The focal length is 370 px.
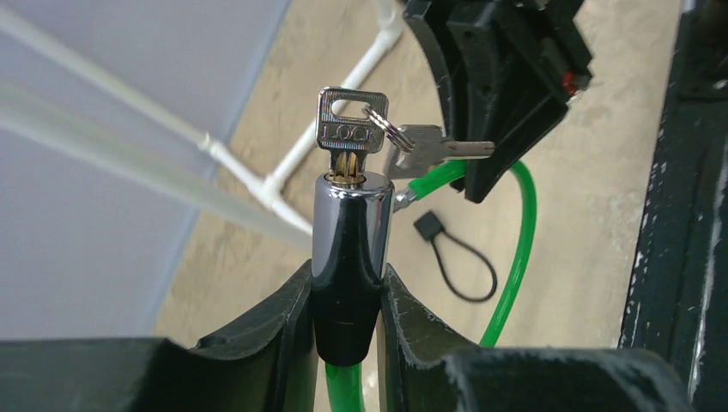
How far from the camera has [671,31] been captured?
47.4cm

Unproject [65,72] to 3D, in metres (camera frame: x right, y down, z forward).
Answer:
(-0.433, -0.194, 0.519)

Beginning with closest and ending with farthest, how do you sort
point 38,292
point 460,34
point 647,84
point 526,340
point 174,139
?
1. point 460,34
2. point 526,340
3. point 647,84
4. point 38,292
5. point 174,139

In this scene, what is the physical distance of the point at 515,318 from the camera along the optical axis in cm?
44.4

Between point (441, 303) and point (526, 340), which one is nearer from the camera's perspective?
point (526, 340)

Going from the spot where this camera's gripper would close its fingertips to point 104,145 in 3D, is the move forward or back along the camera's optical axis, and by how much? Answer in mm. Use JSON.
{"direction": "forward", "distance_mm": 94}

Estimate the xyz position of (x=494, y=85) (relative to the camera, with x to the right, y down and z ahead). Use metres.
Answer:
(0.064, -0.063, 0.188)

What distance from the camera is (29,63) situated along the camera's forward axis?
1.598 ft

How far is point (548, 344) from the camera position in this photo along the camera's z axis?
42.2 cm

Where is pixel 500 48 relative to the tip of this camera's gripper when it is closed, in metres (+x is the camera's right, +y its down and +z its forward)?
(0.070, -0.100, 0.026)

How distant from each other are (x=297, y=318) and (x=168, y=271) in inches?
29.00

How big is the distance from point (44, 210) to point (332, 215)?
2.106ft

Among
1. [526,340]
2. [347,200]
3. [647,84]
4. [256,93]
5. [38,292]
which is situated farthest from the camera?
[256,93]

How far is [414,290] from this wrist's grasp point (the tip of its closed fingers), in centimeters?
37.4

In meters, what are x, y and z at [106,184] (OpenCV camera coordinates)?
(-0.434, -0.040, 0.600)

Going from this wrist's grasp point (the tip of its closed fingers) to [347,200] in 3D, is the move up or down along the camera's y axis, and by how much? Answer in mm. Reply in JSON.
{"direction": "up", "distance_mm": 27}

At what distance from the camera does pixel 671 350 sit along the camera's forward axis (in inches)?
14.67

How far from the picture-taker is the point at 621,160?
0.45 metres

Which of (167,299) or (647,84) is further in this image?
(167,299)

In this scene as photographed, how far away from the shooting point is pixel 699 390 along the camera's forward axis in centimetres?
35.4

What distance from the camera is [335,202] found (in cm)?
9.8

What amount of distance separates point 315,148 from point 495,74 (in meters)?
0.50

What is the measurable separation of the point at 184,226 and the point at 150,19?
372 mm

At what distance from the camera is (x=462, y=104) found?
223 mm

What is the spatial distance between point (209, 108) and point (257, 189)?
226 millimetres

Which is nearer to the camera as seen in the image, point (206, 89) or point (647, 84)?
point (647, 84)

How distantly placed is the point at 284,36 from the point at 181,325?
61.5 cm
